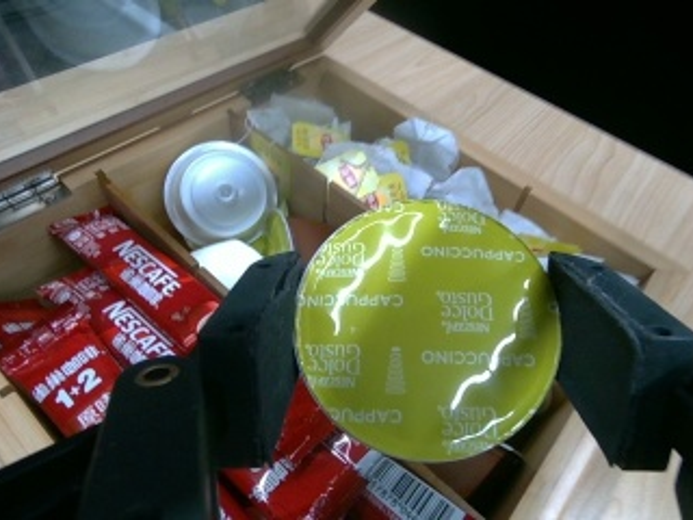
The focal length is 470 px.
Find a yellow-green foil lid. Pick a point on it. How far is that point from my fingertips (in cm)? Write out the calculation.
Where the fingertips would meet: at (417, 291), depth ≈ 11.4 cm
Yellow-green foil lid: at (429, 332), depth ≈ 8.1 cm
Ahead = object depth − fingertip depth = 8.1 − 11.4 = -3.3 cm
Right of the fingertips ≈ 0.0 cm
Down from the fingertips ≈ 0.5 cm
Distance = √(ahead² + right² + down²) = √((-3.3)² + 0.0² + 0.5²) = 3.3 cm
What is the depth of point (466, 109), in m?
0.40
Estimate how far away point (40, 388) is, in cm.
14.2
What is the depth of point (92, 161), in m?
0.20
